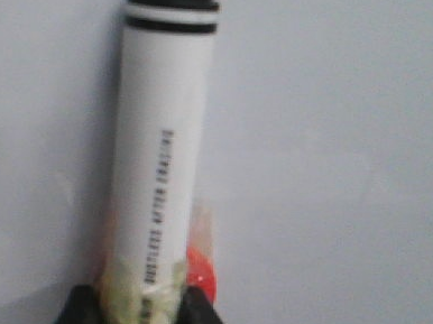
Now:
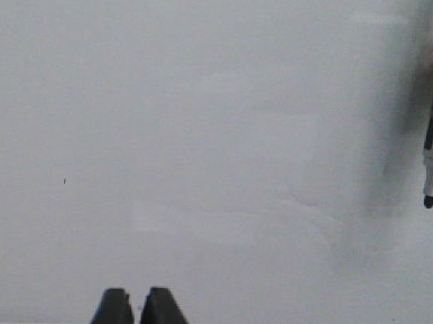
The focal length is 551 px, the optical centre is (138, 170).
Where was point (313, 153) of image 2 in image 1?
out of view
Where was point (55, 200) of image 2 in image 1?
out of view
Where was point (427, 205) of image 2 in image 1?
out of view
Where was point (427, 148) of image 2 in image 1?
out of view
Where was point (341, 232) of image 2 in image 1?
out of view
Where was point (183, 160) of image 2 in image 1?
out of view
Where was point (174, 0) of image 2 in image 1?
out of view
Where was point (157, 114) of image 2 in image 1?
out of view
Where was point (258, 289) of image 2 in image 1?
out of view
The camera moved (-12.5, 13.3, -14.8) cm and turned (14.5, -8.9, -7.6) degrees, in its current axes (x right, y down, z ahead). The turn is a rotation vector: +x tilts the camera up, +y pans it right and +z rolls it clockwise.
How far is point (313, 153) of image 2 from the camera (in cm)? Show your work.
Same point in image 1: out of view, so can't triangulate
Estimated depth ≈ 27.6 cm
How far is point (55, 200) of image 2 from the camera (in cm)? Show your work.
Same point in image 1: out of view, so can't triangulate
Estimated depth ≈ 27.7 cm
